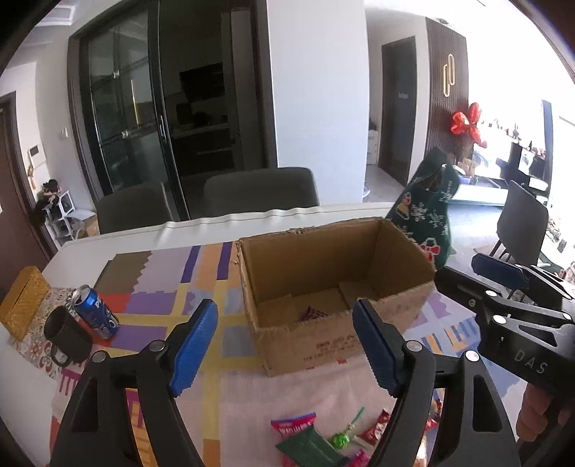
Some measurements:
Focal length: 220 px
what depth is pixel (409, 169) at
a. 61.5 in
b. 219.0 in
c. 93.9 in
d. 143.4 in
c. 93.9 in
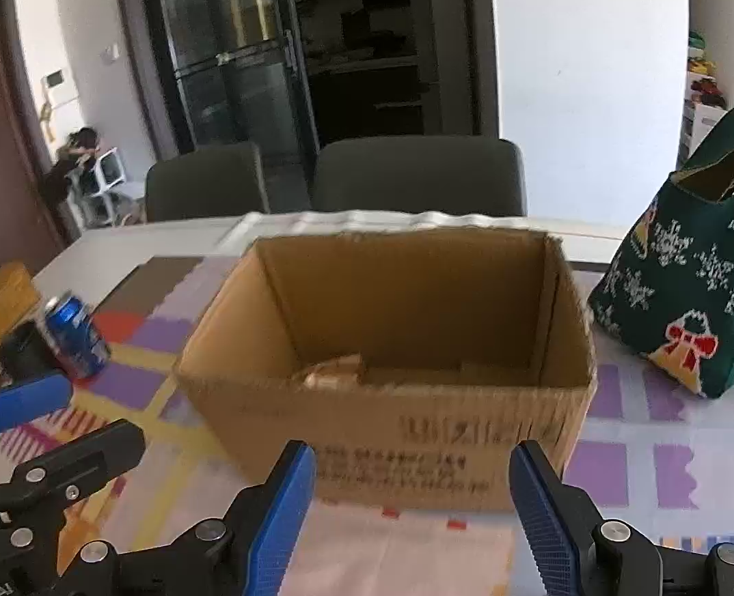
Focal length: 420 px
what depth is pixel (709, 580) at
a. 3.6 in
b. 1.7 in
b. 1.7 in
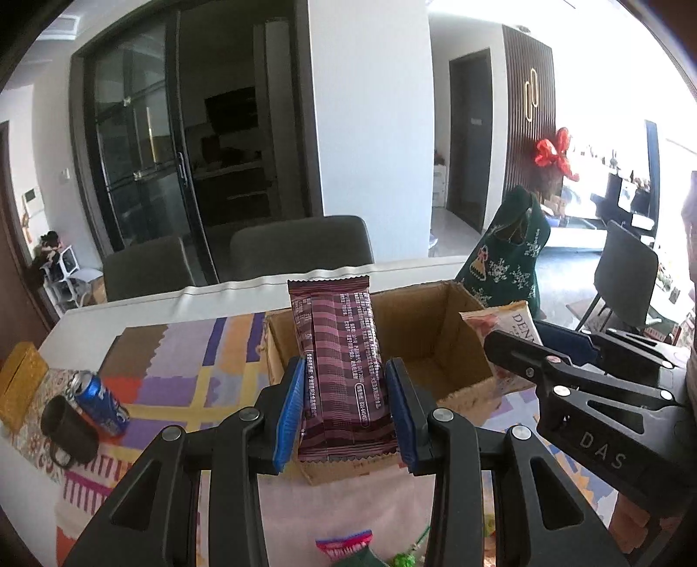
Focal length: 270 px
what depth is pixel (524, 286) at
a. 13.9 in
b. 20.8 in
a. 13.9 in
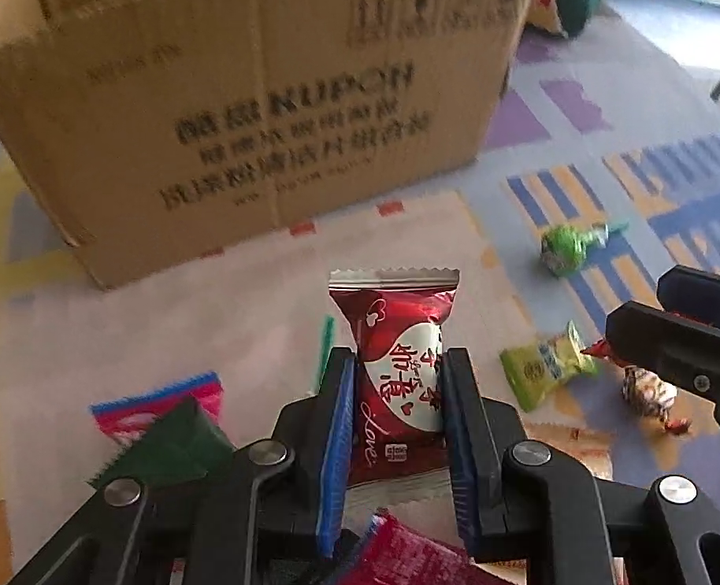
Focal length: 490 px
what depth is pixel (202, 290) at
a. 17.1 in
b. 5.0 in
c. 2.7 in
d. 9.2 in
d. 9.2 in
